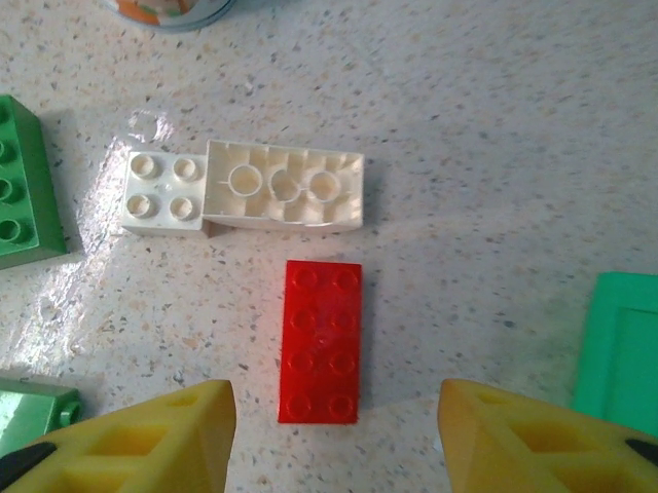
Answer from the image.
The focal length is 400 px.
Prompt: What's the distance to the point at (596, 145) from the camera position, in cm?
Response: around 21.2 cm

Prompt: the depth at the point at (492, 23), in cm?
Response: around 21.5 cm

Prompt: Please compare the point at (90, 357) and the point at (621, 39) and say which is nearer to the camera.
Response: the point at (90, 357)

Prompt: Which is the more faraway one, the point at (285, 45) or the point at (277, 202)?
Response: the point at (285, 45)

